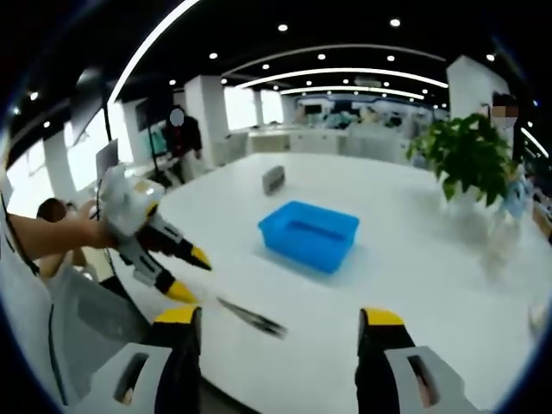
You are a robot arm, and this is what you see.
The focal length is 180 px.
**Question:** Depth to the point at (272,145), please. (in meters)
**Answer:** 3.32 metres from the camera.

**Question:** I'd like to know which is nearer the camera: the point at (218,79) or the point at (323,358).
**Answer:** The point at (323,358) is closer.

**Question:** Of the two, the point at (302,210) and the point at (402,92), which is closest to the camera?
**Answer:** The point at (302,210) sits closer.

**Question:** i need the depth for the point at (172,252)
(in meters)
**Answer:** Estimated at 0.25 metres.

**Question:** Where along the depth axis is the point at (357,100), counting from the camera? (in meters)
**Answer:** Approximately 4.08 metres.

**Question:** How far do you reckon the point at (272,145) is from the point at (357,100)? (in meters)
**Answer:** About 3.21 metres apart.

